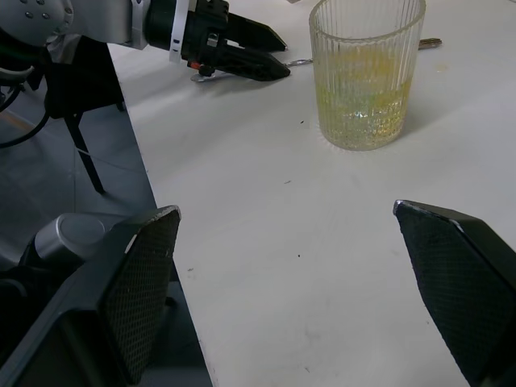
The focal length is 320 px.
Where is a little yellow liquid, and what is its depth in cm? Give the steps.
Position in the image: (363, 97)
Edge pixels: (317, 98), (407, 98)
Size in pixels = 407 - 317 = 90 px
Actual size ≈ 6.2 cm
Depth = focal length × actual size / size in pixels = 320 × 6.2 / 90 = 22.0 cm
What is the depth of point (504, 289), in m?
0.060
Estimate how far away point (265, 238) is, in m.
0.218
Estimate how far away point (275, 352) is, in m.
0.177
